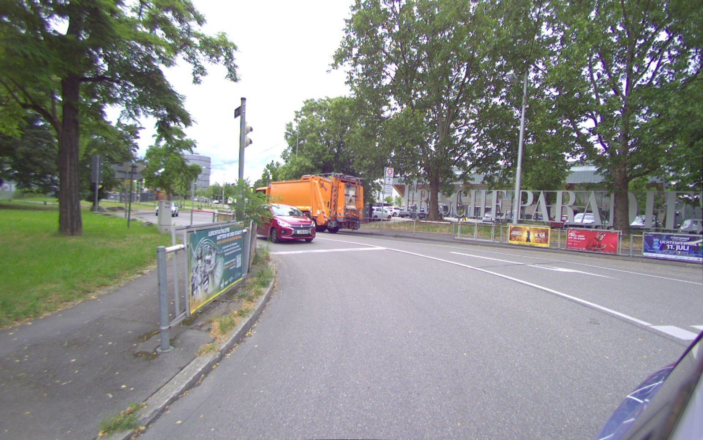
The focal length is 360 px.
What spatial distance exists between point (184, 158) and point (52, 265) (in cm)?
5749

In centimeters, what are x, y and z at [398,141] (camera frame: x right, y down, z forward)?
(362, -495, 2521)

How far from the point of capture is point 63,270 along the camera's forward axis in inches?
221

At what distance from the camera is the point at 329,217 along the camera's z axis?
68.6 feet

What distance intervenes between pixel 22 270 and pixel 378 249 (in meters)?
9.08

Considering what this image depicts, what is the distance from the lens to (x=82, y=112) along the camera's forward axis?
1016cm

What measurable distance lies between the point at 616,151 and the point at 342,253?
17.0 m

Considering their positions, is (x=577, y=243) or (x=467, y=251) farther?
(x=577, y=243)

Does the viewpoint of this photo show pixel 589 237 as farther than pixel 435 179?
No

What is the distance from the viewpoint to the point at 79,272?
5.58 metres

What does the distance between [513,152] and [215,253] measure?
2734 cm

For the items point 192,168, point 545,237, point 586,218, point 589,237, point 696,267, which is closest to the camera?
point 696,267

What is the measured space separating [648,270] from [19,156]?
28147mm

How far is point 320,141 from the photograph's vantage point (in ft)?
119

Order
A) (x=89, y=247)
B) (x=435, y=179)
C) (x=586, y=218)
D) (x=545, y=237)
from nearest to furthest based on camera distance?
1. (x=89, y=247)
2. (x=545, y=237)
3. (x=586, y=218)
4. (x=435, y=179)

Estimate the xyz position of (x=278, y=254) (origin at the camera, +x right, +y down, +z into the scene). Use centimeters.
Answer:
(-197, 107, 1052)

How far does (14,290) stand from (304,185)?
18.7 m

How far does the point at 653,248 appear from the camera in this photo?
45.8ft

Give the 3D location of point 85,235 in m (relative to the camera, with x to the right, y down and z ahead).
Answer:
(-7.21, 0.51, 10.02)

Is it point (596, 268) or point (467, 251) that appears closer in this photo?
point (596, 268)

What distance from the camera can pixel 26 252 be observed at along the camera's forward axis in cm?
668

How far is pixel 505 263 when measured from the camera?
31.5ft

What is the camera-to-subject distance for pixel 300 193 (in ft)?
76.2
